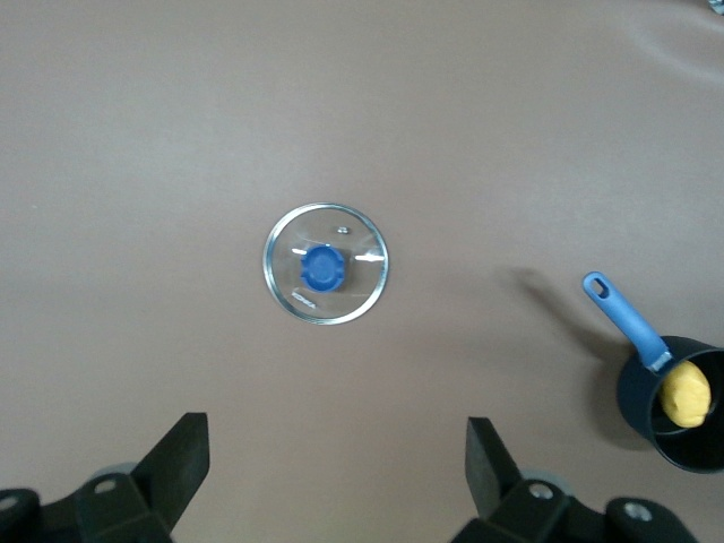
> If the image's left-right axis were kept as is, which side of the potato at <684, 396> would the lid at <325, 261> be on: left or right?
left
> To slide the pot at <647, 436> to the horizontal centre of the photo, which way should it move, right or left?
left
> I want a half-size crop that includes the potato at <684, 396>. Which half do I discard, right or left?
left
> Rotating the picture 90 degrees counterclockwise, which would sit farther left, the potato at <684, 396> or the lid at <325, 261>?
the lid
